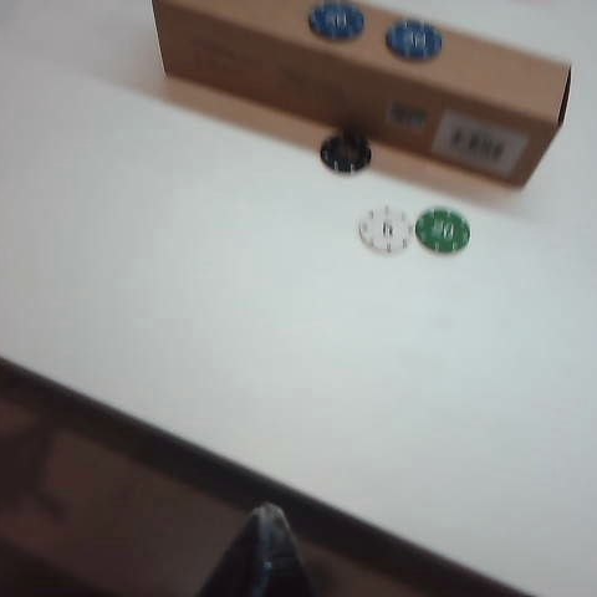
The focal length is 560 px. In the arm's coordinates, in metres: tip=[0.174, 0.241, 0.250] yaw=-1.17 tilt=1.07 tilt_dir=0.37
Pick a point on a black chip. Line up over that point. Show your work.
Black chip: pixel (346, 153)
Where the gripper would land: (279, 585)
Error right in the picture ≈ 0.034 m
Error up in the picture ≈ 0.291 m
Picture right, in the arm's axes = (cos(yaw), sin(yaw)) = (cos(-1.17), sin(-1.17)) = (0.390, -0.921)
Picture up, in the arm's axes = (-sin(yaw), cos(yaw)) = (0.921, 0.390)
Move = error right × picture right + error up × picture up = 0.034 × (0.390, -0.921) + 0.291 × (0.921, 0.390) = (0.281, 0.082) m
Goal = tip + move = (0.174, 0.241) + (0.281, 0.082) = (0.455, 0.323) m
Distance to move = √(0.281² + 0.082²) = 0.293 m
Lined up before the move (within 0.02 m)? 0.293 ≥ 0.02, so no
